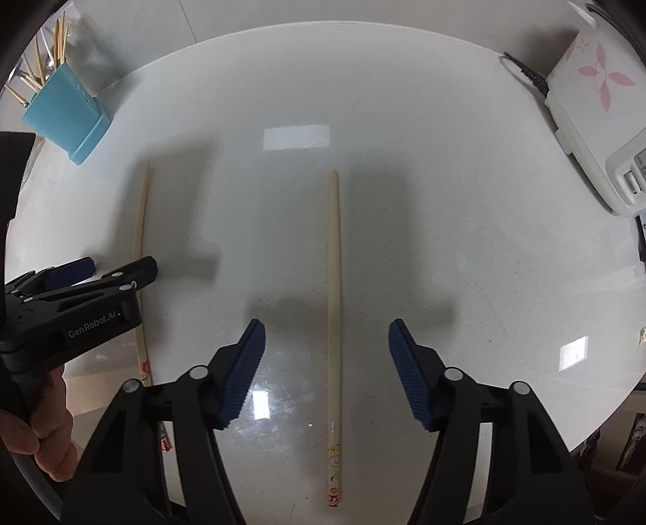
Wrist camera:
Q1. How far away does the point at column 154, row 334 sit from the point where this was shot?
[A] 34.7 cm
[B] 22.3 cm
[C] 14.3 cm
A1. C

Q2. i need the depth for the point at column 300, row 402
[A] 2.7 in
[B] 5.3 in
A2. B

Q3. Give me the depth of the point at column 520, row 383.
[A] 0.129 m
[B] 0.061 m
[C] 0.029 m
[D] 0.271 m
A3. B

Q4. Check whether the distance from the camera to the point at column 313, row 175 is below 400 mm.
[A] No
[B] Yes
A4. B

